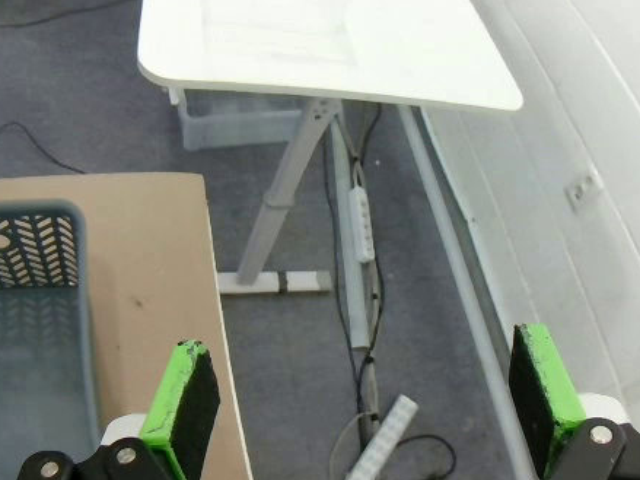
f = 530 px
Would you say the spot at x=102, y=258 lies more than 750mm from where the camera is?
no

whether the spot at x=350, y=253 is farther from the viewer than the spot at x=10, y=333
yes

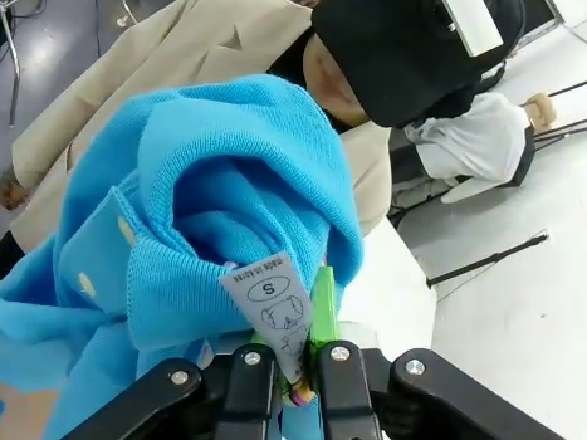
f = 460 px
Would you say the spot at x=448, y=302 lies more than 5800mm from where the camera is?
no

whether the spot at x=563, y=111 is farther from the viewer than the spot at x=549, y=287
yes

